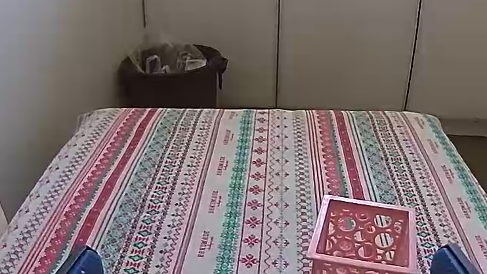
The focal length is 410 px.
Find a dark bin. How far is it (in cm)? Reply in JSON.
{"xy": [194, 89], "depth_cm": 96.0}
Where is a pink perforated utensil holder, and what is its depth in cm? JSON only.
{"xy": [343, 267], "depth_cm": 26.7}
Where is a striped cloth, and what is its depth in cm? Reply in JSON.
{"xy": [197, 207], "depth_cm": 46.4}
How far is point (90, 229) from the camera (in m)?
0.417
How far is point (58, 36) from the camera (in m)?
0.692
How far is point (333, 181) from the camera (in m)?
0.515
